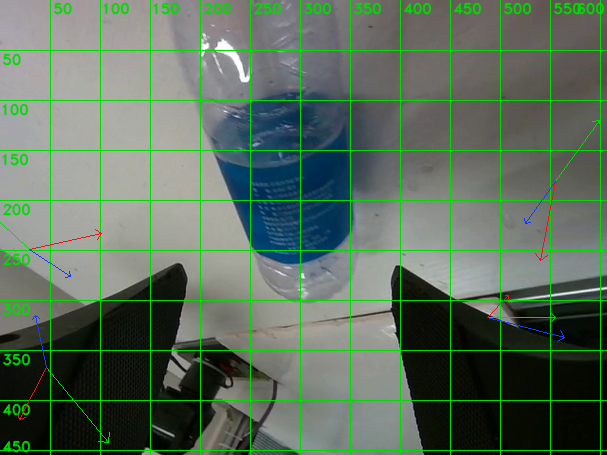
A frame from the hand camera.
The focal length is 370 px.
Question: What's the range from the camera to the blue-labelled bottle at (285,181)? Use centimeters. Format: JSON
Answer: {"answer_cm": 15.8}

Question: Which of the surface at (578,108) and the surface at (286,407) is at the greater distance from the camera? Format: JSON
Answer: {"answer": "surface at (286,407)"}

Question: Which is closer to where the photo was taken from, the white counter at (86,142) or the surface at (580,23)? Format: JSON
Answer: {"answer": "surface at (580,23)"}

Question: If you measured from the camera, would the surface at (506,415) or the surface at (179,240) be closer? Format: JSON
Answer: {"answer": "surface at (506,415)"}

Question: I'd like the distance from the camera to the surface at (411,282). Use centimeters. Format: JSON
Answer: {"answer_cm": 12.2}

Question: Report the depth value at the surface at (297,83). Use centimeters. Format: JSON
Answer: {"answer_cm": 14.5}

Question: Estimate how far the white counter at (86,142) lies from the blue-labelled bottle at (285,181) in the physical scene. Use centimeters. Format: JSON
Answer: {"answer_cm": 23.3}

